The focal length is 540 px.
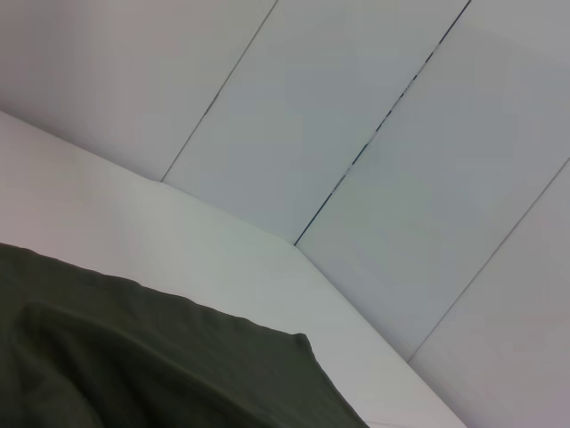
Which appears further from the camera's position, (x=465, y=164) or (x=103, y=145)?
(x=465, y=164)

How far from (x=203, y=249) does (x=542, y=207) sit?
0.606m

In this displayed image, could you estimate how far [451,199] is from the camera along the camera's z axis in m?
1.096

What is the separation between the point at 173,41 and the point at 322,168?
46.0 centimetres

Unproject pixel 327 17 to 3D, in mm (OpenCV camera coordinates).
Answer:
(92, -385, 1048)

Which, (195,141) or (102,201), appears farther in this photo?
(195,141)

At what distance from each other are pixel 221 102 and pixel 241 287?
1.286ft

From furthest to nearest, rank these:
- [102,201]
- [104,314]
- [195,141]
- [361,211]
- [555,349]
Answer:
1. [361,211]
2. [195,141]
3. [555,349]
4. [102,201]
5. [104,314]

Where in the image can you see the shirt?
[134, 356]

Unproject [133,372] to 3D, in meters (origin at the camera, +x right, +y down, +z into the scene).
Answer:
(-0.113, 0.120, 0.424)

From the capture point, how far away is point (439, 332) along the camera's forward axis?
1031mm

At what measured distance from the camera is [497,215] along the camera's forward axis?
40.46 inches

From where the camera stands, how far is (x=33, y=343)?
0.399m

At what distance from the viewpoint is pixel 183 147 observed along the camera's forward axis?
1.032m

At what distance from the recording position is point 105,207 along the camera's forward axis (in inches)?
29.64

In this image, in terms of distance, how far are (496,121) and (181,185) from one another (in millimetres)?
637

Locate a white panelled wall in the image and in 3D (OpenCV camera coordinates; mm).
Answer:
(356, 134), at (177, -191, 1238)

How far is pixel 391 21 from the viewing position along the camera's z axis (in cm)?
113.0

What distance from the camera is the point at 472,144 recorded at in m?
1.104
